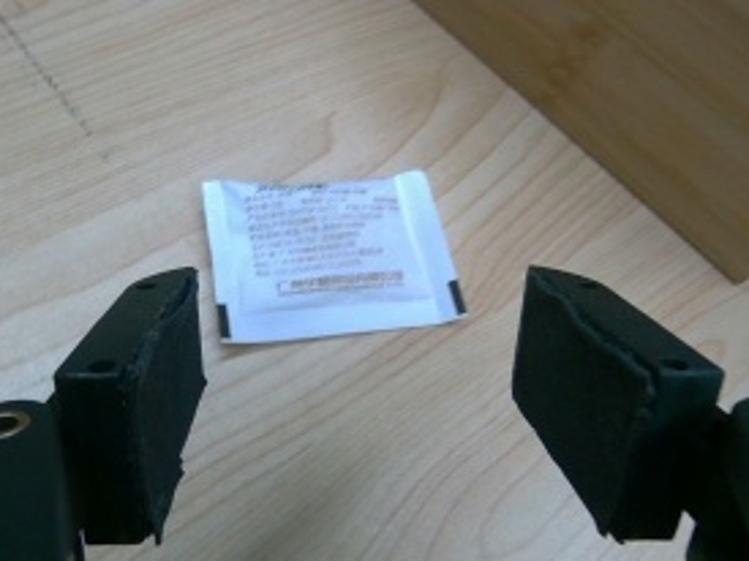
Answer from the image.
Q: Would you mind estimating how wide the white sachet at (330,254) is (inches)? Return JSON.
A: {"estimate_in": 2.6}
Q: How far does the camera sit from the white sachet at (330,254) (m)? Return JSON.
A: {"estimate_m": 0.168}
